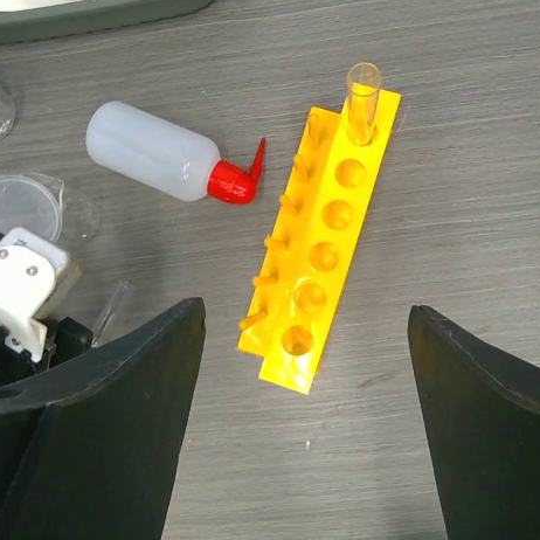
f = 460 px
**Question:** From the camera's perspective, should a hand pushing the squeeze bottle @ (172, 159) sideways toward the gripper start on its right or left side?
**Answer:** Left

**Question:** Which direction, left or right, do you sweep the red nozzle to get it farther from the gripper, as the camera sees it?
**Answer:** Left

